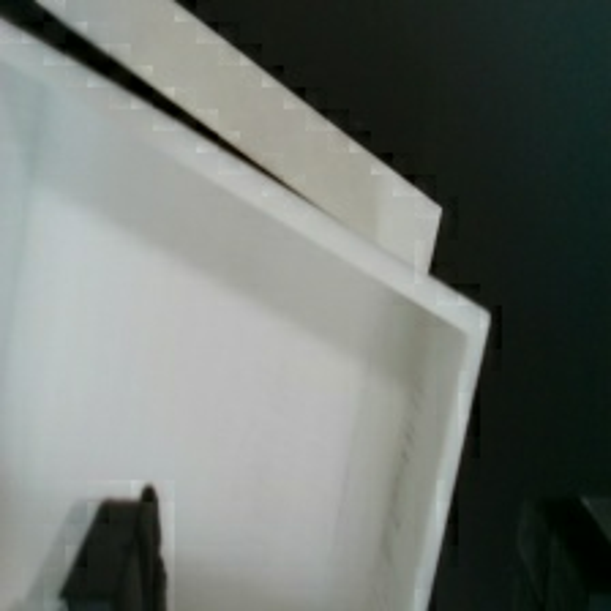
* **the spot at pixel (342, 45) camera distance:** 21 cm
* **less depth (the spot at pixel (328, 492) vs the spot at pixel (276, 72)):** The spot at pixel (328, 492)
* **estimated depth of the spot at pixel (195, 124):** 18 cm
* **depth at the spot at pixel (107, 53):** 17 cm
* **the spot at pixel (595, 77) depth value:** 23 cm
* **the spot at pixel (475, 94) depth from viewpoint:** 22 cm
